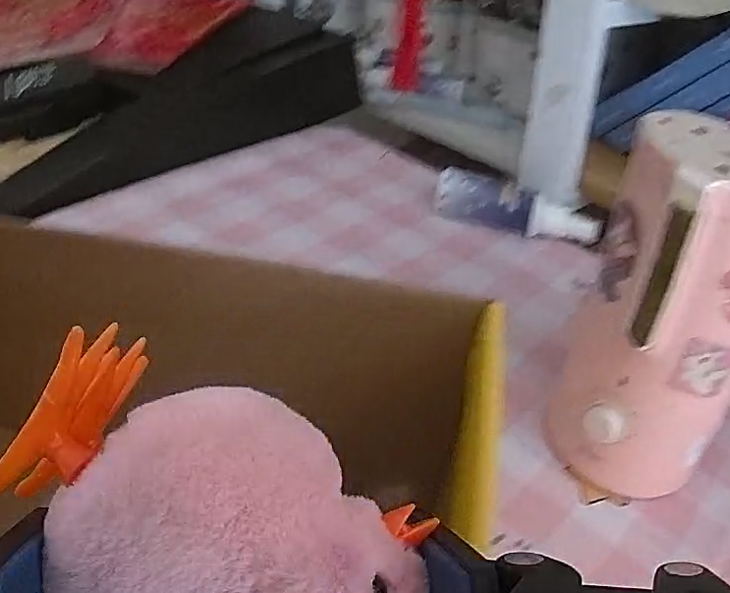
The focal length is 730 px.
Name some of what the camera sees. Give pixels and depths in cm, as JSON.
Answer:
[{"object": "table", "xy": [331, 207], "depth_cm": 51.7}, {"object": "pink plush toy", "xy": [226, 550], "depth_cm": 10.0}, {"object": "pink cylindrical container", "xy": [686, 324], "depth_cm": 26.8}]

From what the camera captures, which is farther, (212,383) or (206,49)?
(206,49)

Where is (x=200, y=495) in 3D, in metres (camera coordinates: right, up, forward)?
(-0.024, -0.029, 0.103)

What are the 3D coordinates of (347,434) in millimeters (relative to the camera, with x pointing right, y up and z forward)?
(-6, -52, 273)

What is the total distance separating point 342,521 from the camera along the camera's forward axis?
10.8 centimetres

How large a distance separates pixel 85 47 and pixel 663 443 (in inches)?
22.29

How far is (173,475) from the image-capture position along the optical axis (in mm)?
105

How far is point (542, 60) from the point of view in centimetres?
47.7

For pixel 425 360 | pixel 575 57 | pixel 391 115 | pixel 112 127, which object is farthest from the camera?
pixel 391 115

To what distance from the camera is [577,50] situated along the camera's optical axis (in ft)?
1.514

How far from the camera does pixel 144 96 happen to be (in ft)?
1.833

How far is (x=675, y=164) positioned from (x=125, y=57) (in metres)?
0.499

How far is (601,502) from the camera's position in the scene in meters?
0.323

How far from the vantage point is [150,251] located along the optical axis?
246 millimetres

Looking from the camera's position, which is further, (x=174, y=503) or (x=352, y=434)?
(x=352, y=434)

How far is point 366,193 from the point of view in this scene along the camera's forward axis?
53.9cm

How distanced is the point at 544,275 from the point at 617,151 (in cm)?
15.0

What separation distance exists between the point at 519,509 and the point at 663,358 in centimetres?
9.3
